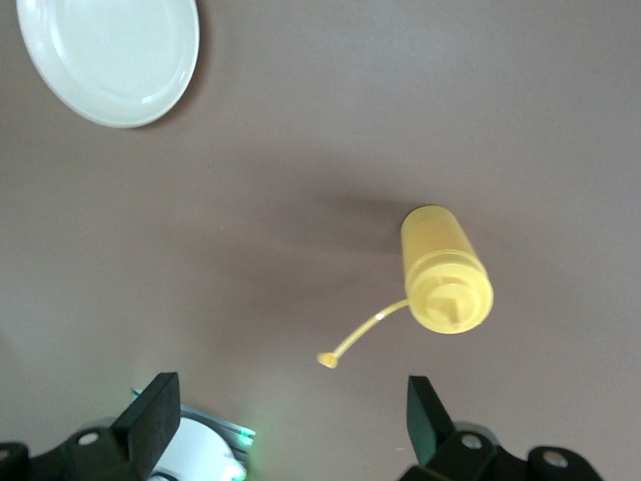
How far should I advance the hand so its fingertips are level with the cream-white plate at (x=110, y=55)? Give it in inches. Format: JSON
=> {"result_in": 11.4}
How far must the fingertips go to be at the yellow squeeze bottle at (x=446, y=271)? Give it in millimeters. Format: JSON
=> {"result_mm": 161}
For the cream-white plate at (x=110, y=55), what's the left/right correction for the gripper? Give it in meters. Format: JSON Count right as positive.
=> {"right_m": -0.220}
